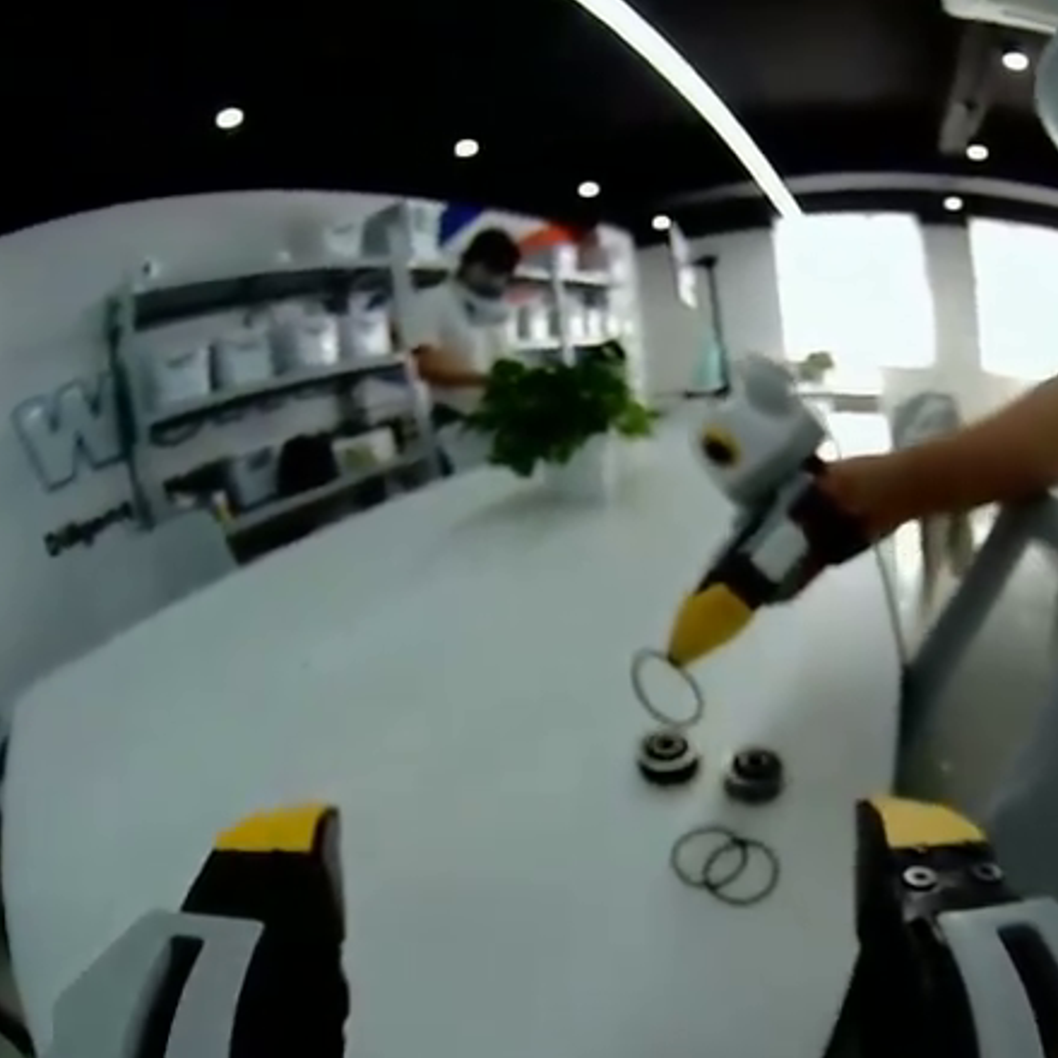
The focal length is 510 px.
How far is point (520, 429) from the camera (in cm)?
92.9
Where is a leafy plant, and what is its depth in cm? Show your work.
Pixel: (537, 412)
Edges: (477, 430), (625, 380)
Apparent size = √((625 - 477)² + (430 - 380)²) = 156 px
True size ≈ 29.8 cm
Depth = focal length · true size / apparent size = 510 · 29.8 / 156 = 97.4 cm
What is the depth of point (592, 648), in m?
0.496
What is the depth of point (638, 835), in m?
0.282
